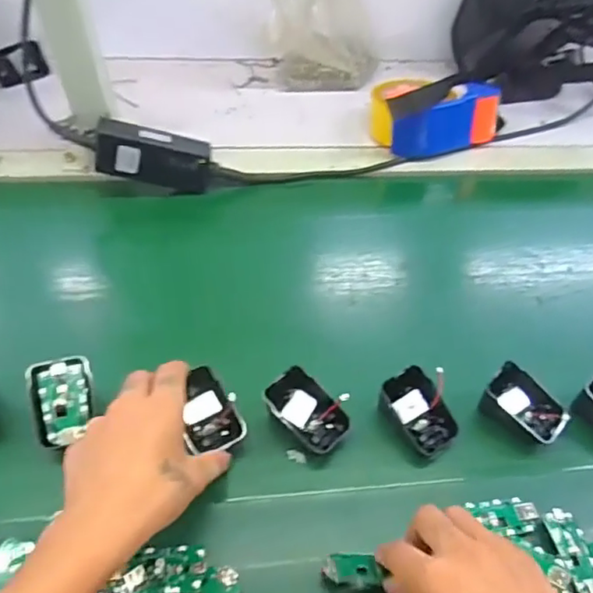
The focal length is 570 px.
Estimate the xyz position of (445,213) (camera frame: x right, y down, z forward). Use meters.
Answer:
(0.220, -0.121, 0.841)

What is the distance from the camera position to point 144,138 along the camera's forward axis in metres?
0.635

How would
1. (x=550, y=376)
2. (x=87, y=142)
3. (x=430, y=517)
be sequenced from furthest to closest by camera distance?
(x=87, y=142)
(x=550, y=376)
(x=430, y=517)

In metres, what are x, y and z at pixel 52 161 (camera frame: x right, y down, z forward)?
(-0.273, -0.149, 0.702)

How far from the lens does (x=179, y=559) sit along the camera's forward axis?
385 millimetres

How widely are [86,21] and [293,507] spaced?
0.486 metres

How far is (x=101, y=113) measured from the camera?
64.0cm

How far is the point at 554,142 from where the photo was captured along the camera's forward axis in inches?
29.19

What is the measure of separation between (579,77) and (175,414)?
0.784 meters

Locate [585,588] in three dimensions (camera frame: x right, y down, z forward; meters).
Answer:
(0.199, 0.201, 0.359)

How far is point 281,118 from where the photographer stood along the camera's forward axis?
786mm

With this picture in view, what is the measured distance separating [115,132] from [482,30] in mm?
528

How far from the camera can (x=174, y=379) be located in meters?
0.408

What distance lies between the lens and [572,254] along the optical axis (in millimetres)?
609

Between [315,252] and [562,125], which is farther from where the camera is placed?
[315,252]

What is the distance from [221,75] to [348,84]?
181 mm

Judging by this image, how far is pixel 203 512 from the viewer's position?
424mm

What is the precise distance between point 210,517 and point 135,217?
398 millimetres

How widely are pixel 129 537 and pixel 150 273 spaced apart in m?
0.461

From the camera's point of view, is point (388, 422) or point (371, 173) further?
point (371, 173)

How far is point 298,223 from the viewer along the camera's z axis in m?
0.829

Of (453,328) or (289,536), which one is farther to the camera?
(453,328)

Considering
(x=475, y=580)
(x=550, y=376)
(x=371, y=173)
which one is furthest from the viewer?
(x=371, y=173)
